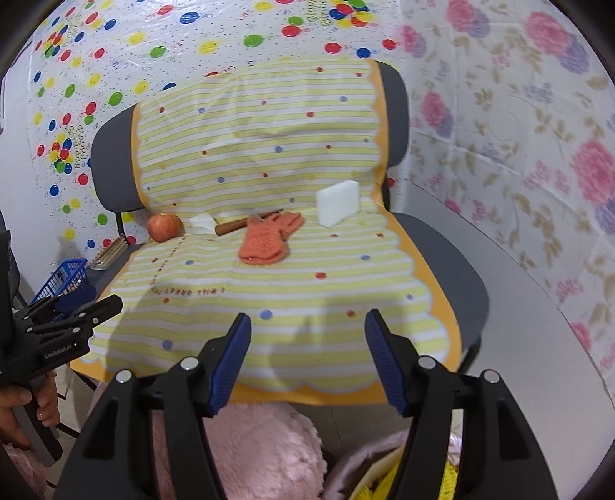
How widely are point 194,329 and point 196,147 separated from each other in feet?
1.19

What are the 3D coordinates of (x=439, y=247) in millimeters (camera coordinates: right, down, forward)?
(220, -21, 350)

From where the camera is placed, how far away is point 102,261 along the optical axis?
1.323 feet

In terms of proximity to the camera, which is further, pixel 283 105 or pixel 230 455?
pixel 283 105

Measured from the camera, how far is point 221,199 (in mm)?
491

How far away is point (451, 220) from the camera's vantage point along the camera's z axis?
0.60 metres

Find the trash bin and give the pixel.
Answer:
(369,469)

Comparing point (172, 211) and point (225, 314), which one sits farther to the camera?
point (172, 211)

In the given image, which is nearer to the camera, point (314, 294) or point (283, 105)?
point (314, 294)

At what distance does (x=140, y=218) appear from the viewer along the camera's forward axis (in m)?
0.64

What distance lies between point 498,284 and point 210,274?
24.98 inches

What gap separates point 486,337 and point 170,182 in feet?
2.94

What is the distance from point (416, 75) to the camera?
0.51m

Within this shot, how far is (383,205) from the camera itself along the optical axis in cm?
51.9

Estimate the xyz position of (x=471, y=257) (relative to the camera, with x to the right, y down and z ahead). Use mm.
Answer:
(450, -8, 537)

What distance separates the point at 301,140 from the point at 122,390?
479mm

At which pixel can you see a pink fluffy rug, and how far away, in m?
(254, 450), 0.179 m

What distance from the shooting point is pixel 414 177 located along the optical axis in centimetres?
72.3

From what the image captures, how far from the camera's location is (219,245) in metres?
0.43
